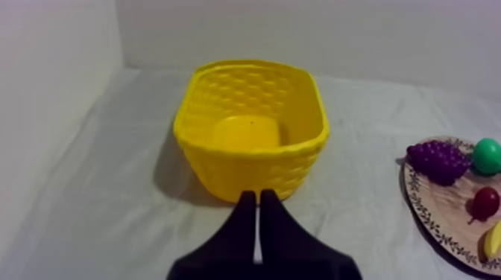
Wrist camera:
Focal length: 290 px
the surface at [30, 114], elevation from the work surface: 0.107 m.
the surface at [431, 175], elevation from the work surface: 0.016 m.
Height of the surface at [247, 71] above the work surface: 0.093 m.
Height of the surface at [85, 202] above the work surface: 0.000 m.
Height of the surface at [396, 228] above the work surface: 0.000 m.
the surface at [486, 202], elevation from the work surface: 0.038 m.
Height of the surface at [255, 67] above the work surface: 0.102 m.
